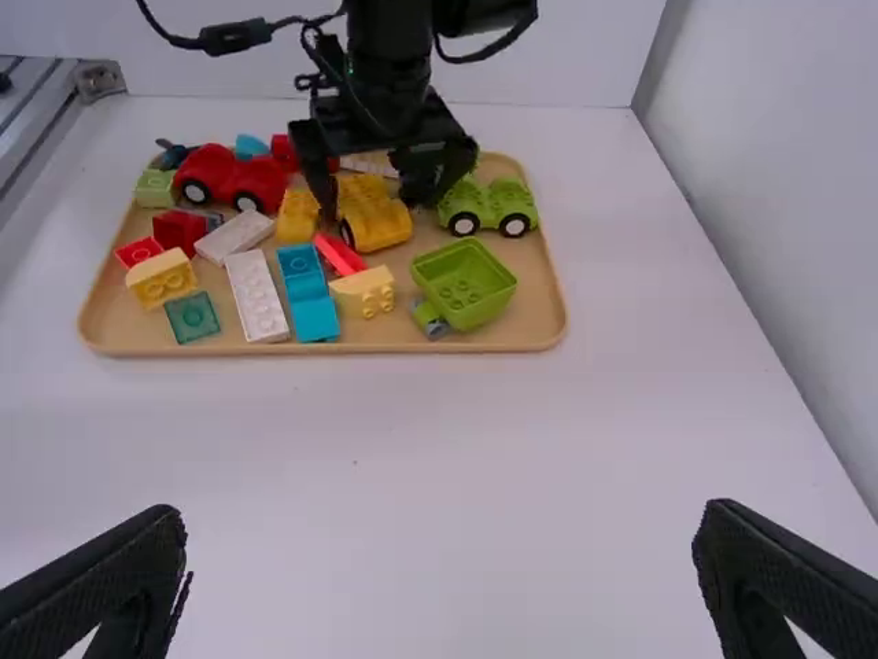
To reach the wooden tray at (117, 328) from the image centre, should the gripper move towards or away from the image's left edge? Towards
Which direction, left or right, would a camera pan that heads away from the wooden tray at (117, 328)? Right
